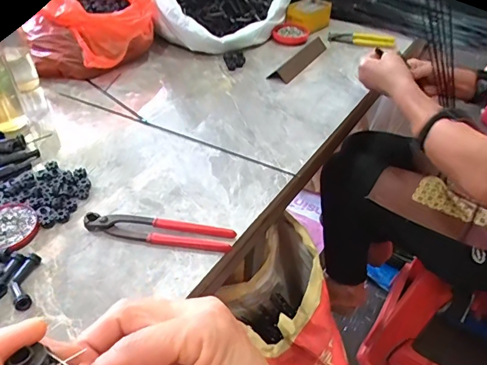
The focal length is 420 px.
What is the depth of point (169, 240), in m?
0.552
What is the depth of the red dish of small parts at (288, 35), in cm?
106.3
